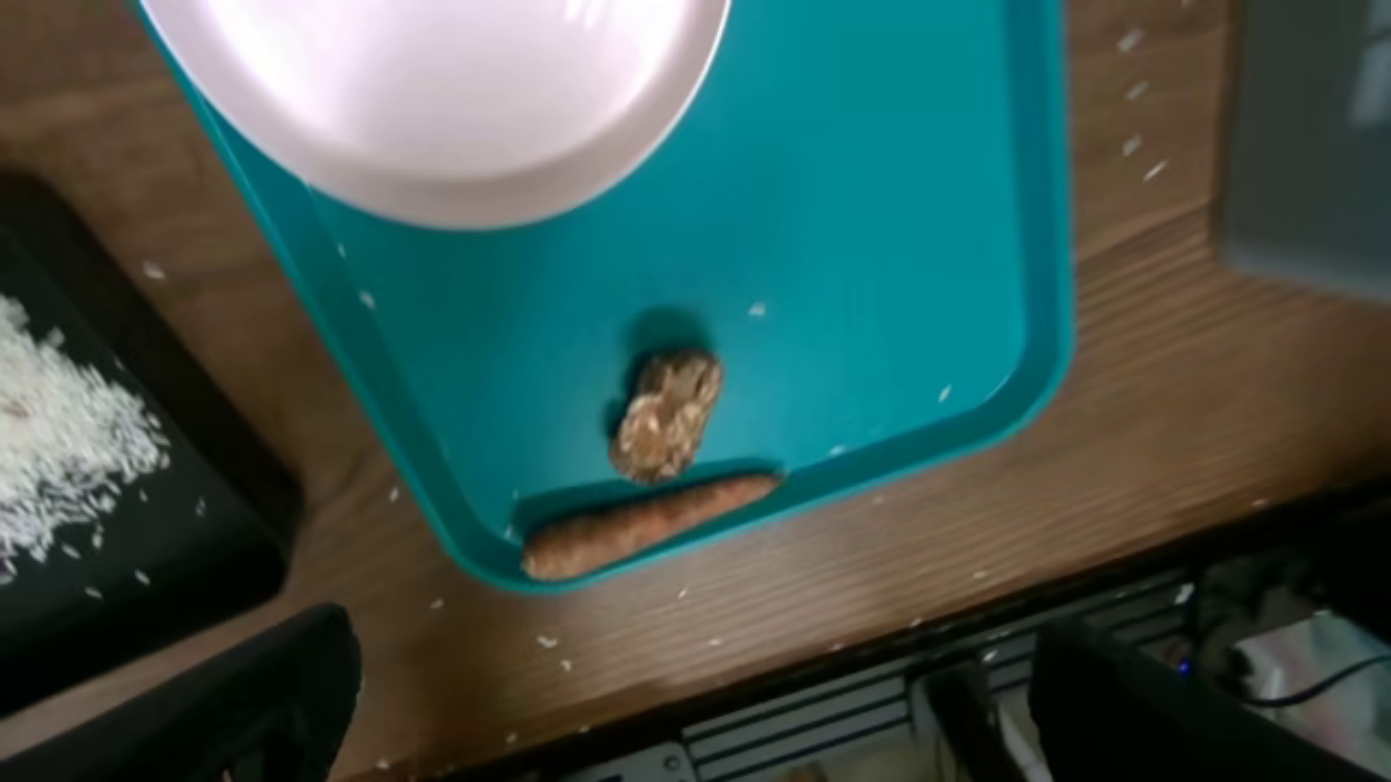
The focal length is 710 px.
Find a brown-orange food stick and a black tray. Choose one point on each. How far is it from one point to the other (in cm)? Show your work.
Brown-orange food stick: pixel (648, 522), depth: about 32.0 cm
Black tray: pixel (131, 568), depth: about 30.8 cm
Difference across the image: about 22.8 cm
Depth difference = 32.0 - 30.8 = 1.2 cm
Total distance = sqrt(difference across the image^2 + depth difference^2) = sqrt(22.8^2 + 1.2^2) = 22.8 cm
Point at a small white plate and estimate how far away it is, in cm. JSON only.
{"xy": [435, 87], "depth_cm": 24.7}
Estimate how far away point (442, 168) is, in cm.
25.6
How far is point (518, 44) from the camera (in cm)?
24.5
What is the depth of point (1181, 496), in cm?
39.6
